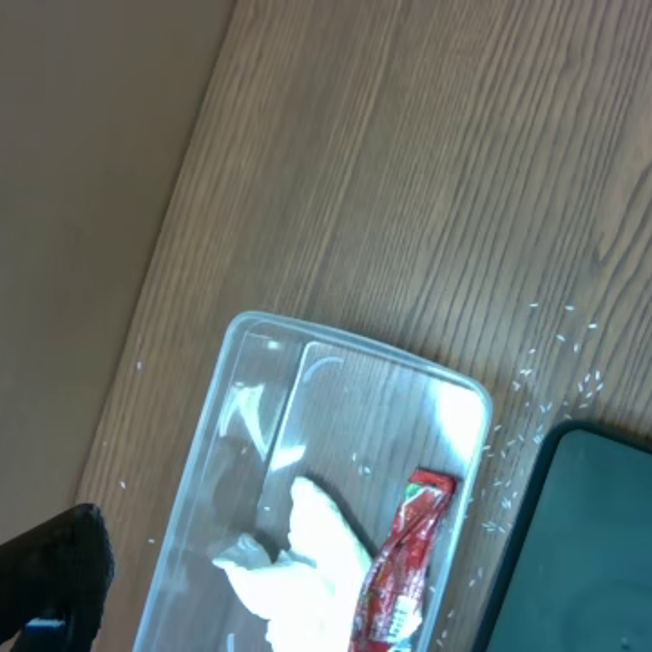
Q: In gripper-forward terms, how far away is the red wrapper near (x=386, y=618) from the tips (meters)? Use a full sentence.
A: Looking down the gripper's axis, the fingertips are behind the red wrapper near (x=386, y=618) by 0.213 m.
